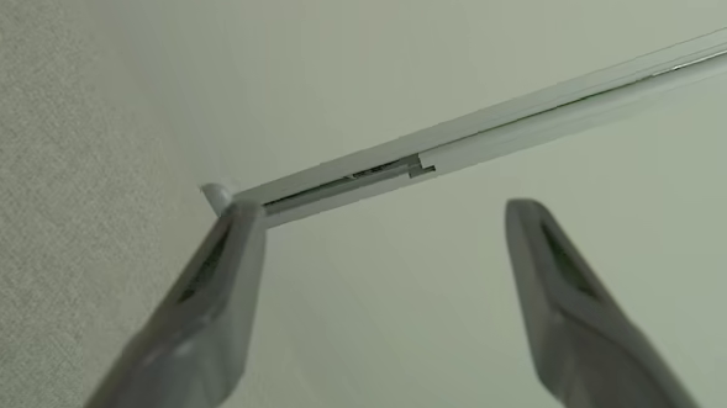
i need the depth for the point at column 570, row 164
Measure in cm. 75.7
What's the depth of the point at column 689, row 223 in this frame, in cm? 80.6
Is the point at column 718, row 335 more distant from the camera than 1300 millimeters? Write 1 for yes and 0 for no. 0
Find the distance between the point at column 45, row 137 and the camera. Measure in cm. 27.0
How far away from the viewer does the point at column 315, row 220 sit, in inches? 31.4
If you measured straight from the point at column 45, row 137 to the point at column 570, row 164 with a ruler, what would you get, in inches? 24.9
